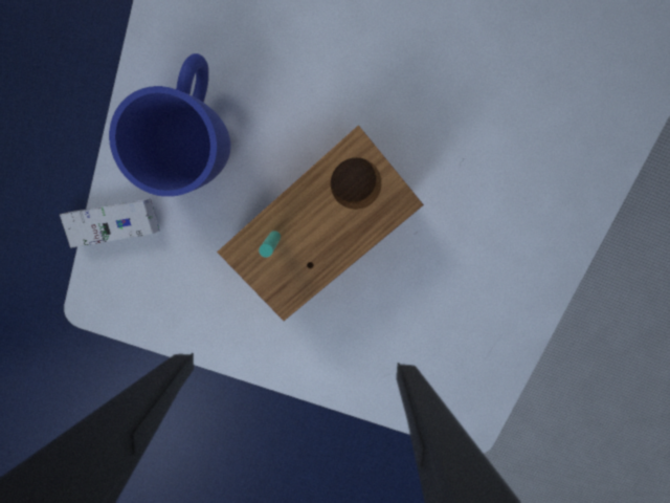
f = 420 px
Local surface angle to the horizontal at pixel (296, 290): 0 degrees
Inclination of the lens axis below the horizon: 76 degrees
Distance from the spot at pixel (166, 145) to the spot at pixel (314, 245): 16 centimetres
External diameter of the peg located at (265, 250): 1 centimetre
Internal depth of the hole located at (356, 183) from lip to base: 4 centimetres
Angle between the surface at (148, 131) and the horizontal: 83 degrees
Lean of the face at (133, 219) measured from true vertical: 90 degrees
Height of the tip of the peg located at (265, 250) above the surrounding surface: 4 centimetres
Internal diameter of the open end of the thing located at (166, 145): 7 centimetres
